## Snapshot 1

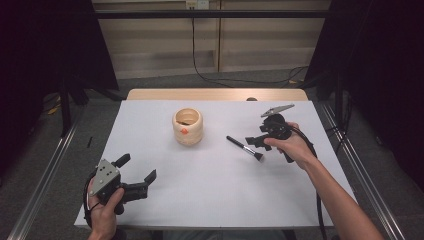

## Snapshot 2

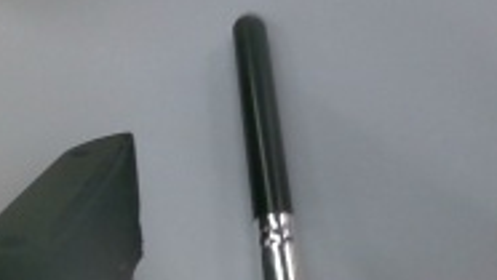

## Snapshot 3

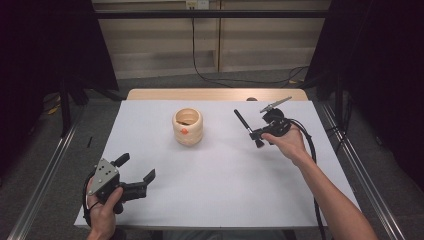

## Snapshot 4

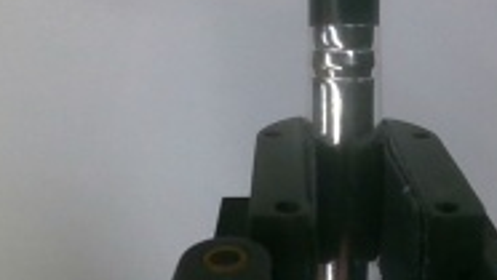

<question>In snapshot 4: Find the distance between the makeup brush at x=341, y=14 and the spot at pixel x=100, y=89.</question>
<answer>about 14.6cm</answer>
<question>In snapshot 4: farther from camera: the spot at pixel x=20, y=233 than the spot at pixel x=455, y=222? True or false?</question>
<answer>true</answer>
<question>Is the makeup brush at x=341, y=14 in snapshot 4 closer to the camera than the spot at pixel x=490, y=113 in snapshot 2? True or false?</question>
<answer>true</answer>
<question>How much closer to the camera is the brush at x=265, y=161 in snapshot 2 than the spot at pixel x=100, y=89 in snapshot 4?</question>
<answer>3.6cm</answer>
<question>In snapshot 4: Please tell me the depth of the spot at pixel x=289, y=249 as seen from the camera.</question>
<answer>about 7.1cm</answer>
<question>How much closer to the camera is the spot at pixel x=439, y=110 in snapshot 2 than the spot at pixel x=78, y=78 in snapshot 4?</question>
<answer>3.0cm</answer>
